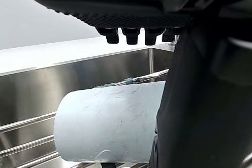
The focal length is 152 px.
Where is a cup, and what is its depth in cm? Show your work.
Location: (109, 128)
Endpoints: (108, 162), (109, 87)
Apparent span = √((109 - 108)² + (162 - 87)²) = 75 px
Actual span ≈ 6.4 cm
Depth = focal length × actual span / apparent span = 152 × 6.4 / 75 = 13.0 cm
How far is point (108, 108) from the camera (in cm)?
13.1
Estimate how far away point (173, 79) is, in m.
0.066
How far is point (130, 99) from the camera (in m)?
0.130
